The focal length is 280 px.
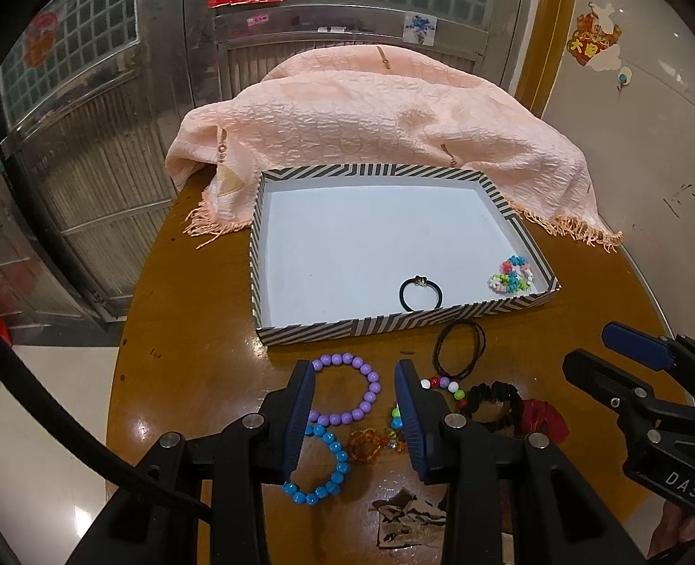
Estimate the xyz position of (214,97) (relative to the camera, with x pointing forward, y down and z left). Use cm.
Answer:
(51.9, -44.7, 32.3)

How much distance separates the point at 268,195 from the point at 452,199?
26.2cm

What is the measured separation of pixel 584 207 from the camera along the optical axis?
15.18 inches

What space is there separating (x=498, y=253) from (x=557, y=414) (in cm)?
21.5

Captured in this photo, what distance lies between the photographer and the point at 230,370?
0.227 metres

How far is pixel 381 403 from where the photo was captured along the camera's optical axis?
21.8cm

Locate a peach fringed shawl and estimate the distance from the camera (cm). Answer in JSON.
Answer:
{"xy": [379, 119], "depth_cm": 34.5}

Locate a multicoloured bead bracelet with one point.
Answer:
(513, 275)

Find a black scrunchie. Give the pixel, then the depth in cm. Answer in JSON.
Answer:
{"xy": [494, 402], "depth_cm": 21.8}

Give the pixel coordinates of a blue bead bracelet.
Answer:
[328, 468]

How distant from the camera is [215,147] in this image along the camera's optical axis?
0.315 meters

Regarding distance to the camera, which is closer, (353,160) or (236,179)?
(236,179)

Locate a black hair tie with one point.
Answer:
[420, 292]

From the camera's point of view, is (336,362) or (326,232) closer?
(336,362)

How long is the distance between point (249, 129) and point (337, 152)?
0.133 m

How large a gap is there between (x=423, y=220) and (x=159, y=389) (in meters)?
0.358

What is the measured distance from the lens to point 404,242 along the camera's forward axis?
1.070ft

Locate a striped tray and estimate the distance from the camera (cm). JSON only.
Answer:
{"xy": [309, 331], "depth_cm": 22.5}

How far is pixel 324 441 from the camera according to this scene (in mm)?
192

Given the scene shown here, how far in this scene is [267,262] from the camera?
0.295 m

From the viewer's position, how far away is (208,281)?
28.4cm

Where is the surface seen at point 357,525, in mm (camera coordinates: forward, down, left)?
(154, 181, -6)
